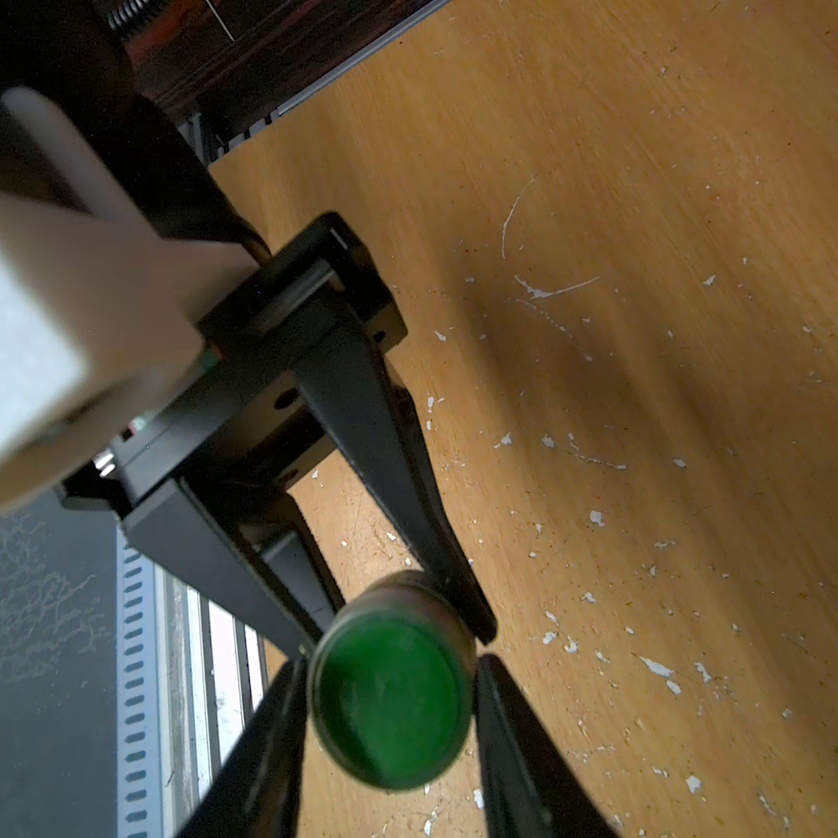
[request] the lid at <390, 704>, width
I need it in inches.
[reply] I'd say 1.2 in.
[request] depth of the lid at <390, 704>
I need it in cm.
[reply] 8.7 cm or so.
